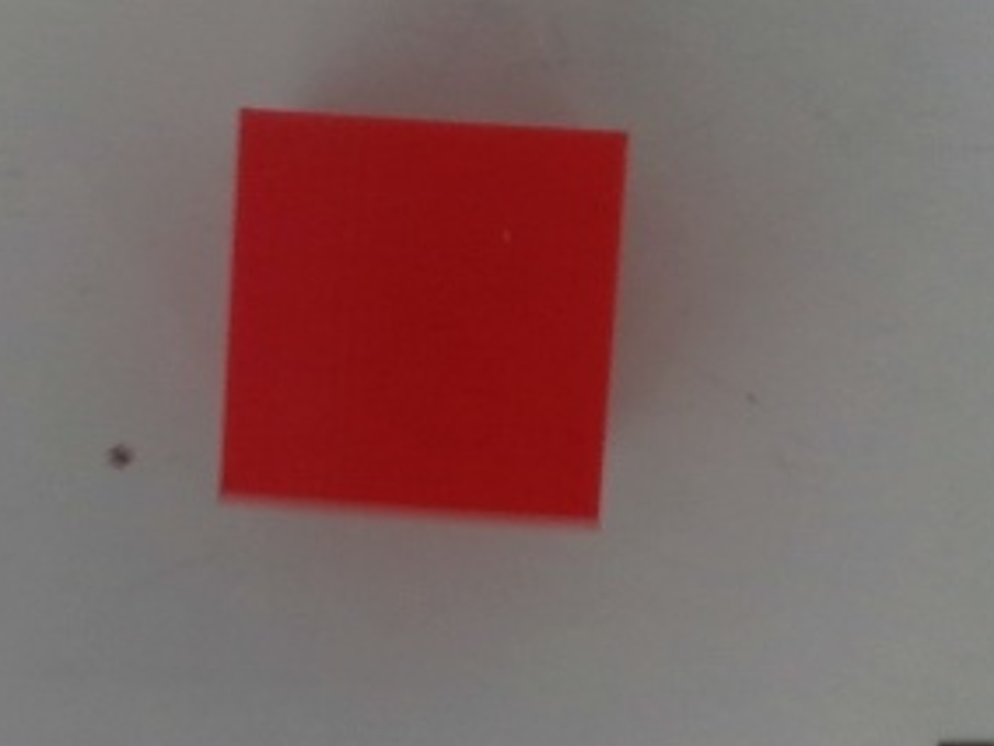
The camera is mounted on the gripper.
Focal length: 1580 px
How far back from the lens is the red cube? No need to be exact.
Roughly 204 millimetres
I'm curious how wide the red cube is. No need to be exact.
Roughly 49 millimetres
